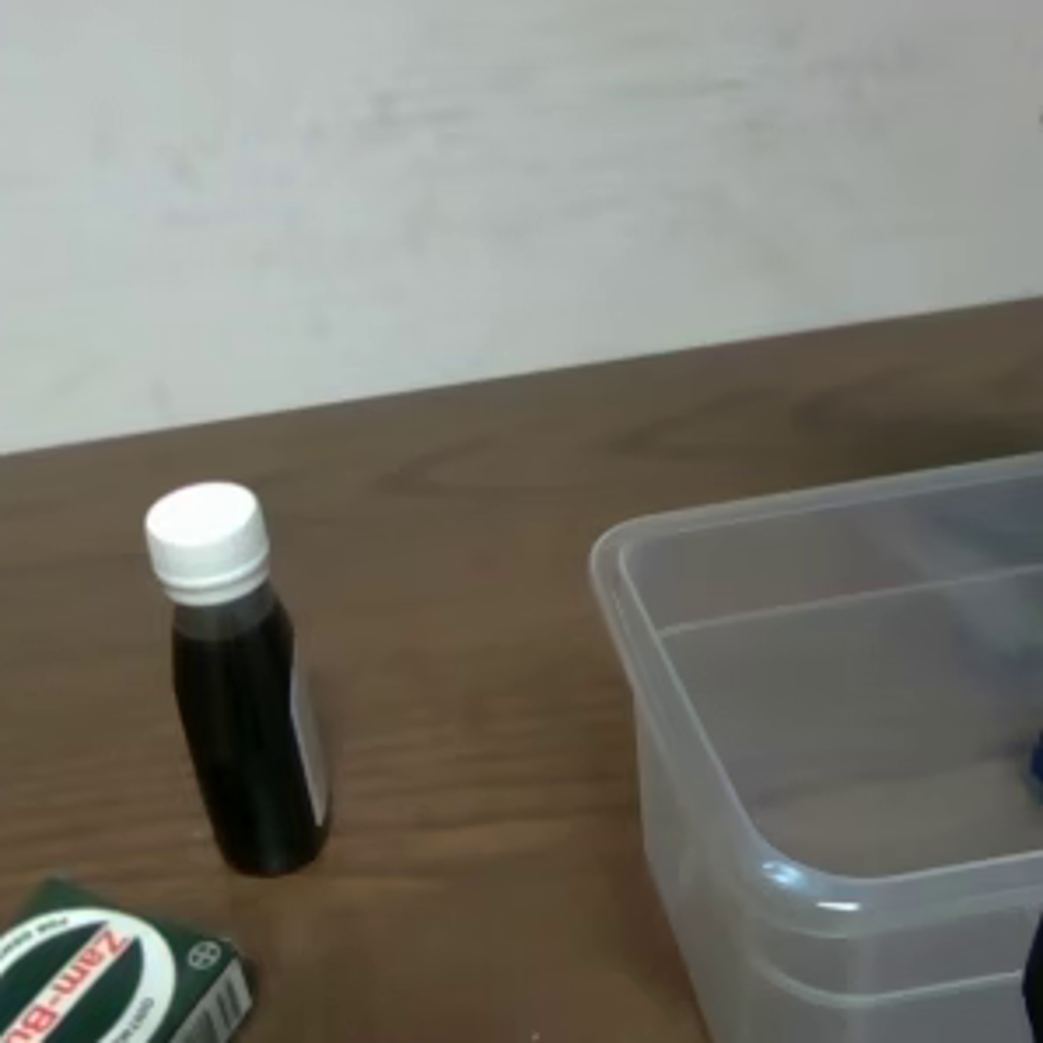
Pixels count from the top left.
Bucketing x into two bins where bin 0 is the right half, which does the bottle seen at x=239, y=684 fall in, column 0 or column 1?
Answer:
column 1
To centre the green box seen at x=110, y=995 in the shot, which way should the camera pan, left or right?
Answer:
left
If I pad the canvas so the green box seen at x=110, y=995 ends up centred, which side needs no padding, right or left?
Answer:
right
